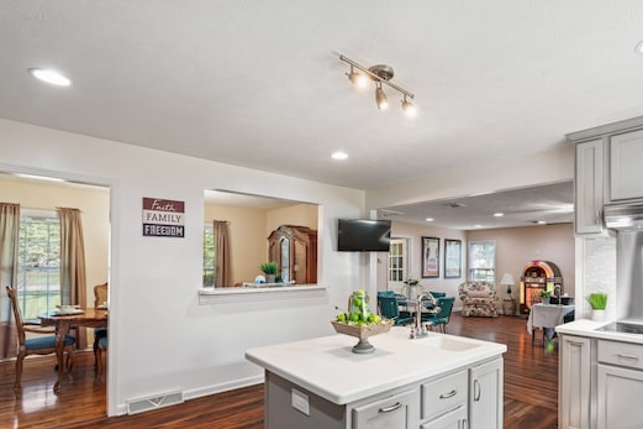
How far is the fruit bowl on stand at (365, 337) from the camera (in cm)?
191.9
